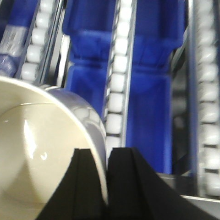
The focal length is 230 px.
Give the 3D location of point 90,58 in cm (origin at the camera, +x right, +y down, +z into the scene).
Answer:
(-7.0, -19.1, 83.2)

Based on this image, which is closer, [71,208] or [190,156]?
[71,208]

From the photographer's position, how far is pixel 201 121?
14.64 inches

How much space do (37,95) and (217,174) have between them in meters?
0.297

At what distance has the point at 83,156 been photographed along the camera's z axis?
0.338 ft

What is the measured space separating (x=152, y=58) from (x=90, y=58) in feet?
0.741

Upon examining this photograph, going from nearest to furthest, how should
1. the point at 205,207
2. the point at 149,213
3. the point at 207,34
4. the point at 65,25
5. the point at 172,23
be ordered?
1. the point at 149,213
2. the point at 205,207
3. the point at 207,34
4. the point at 65,25
5. the point at 172,23

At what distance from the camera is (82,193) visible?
0.270 ft

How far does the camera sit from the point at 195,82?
39.7 cm

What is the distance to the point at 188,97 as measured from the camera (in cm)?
42.1

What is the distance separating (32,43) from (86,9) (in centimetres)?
49.6

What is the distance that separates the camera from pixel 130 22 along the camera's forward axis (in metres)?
0.424

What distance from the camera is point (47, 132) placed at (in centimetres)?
16.8

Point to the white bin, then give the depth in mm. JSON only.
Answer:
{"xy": [13, 151], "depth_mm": 172}

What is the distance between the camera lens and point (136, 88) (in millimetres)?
882

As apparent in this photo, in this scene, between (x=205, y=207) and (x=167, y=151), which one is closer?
(x=205, y=207)

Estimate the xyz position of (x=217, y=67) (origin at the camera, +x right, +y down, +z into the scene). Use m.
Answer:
(0.189, -0.075, 0.405)

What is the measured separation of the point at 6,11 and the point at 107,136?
11.51 inches
